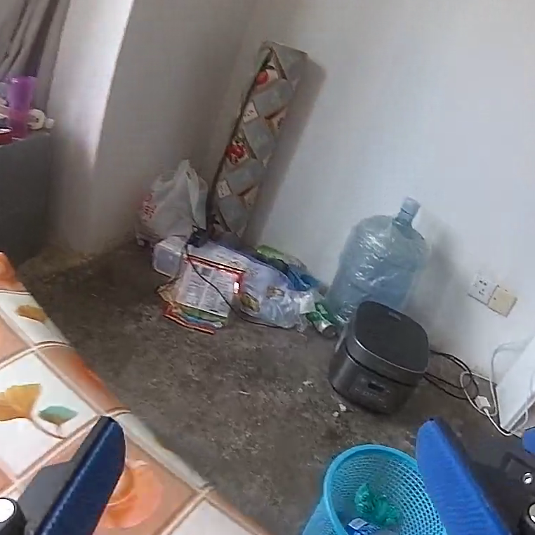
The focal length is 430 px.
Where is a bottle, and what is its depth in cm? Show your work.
Location: (384, 255)
Edge pixels: (345, 244), (416, 278)
Apparent size = sqrt((416 - 345)**2 + (278 - 244)**2) = 79 px
True size ~ 24.8 cm
Distance = focal length * true size / apparent size = 430 * 24.8 / 79 = 135.0 cm
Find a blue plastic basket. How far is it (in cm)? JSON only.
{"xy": [388, 470], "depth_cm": 78.8}
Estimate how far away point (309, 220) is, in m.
1.574
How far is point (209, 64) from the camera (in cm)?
132.1
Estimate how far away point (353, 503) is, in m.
0.774
